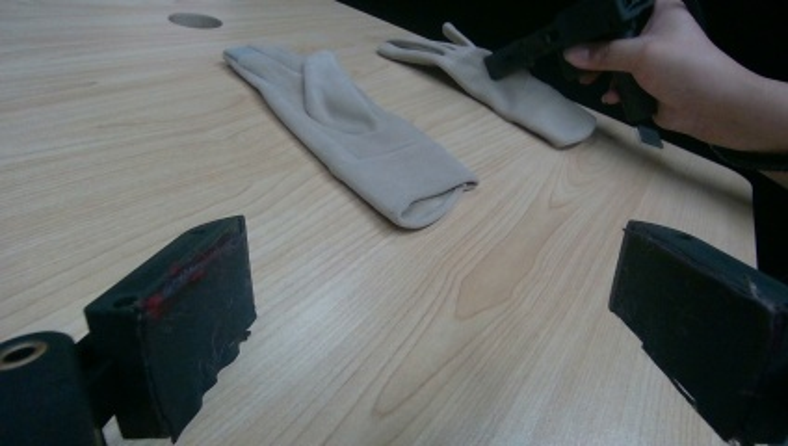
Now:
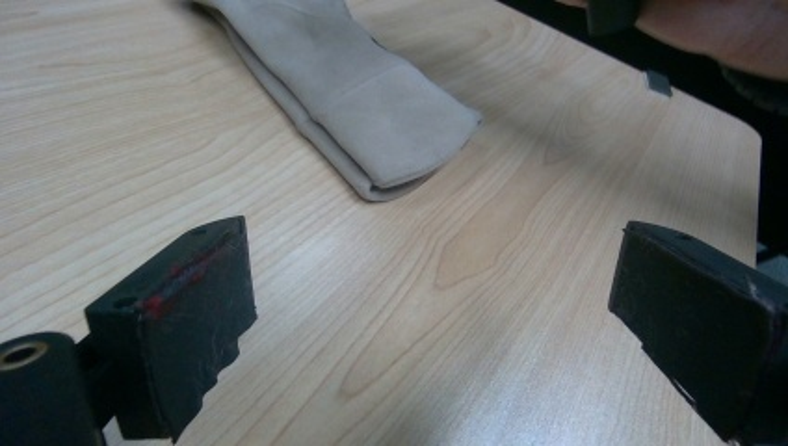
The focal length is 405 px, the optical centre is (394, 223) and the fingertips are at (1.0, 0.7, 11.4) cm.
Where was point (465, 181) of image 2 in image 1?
[478, 223]
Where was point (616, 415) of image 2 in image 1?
[636, 437]
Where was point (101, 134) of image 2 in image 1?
[151, 182]
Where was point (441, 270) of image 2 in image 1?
[461, 302]
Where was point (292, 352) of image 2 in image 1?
[328, 373]
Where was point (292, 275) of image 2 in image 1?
[325, 305]
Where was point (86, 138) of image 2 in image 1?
[138, 185]
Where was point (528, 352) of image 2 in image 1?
[548, 377]
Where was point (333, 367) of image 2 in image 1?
[366, 387]
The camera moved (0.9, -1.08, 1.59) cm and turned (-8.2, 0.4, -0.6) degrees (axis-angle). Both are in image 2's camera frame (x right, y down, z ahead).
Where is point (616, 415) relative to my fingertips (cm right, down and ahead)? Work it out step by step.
Same point in image 1: (636, 437)
Lens distortion: small
Corrected for the turn = (636, 437) rotated by (8.2, -0.4, 0.6) degrees = (616, 369)
Parallax in y = 369 - 415 = -46 px
Pixels from centre = 369 - 223 = 146 px
Depth = (focal length * move down - pixels from centre * move ahead) / parallax = (405 * (-1.08) - 146 * 1.59) / (-46) = (-437.4 - 232.14) / (-46) = -669.54 / (-46) = 14.6 cm
Right of the camera = (x - centre x) * depth / focal length = (616 - 394) * 14.6 / 405 = 8.0 cm
Down from the camera = (y - centre y) * depth / focal length = (415 - 223) * 14.6 / 405 = 6.9 cm
Offset = (right, down, depth) - fingertips = (8.0, 6.9, 14.6) - (1.0, 0.7, 11.4) = (7.0, 6.2, 3.2) cm
Between the fingers? no
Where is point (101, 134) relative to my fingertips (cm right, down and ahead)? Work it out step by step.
Same point in image 1: (151, 182)
Lens distortion: small
Corrected for the turn = (151, 182) rotated by (8.2, -0.4, 0.6) degrees = (142, 119)
Parallax in x = 142 - 101 = 41 px
Pixels from centre = 142 - 394 = -252 px
Depth = (focal length * move right - pixels from centre * move ahead) / parallax = (405 * 0.9 - (-252) * 1.59) / 41 = (364.5 - (-400.68)) / 41 = 765.18 / 41 = 18.7 cm
Right of the camera ~ -13.7 cm
Down from the camera ~ -4.2 cm
Offset = (right, down, depth) - fingertips = (-13.7, -4.2, 18.7) - (1.0, 0.7, 11.4) = (-14.7, -4.9, 7.3) cm
Between the fingers? no
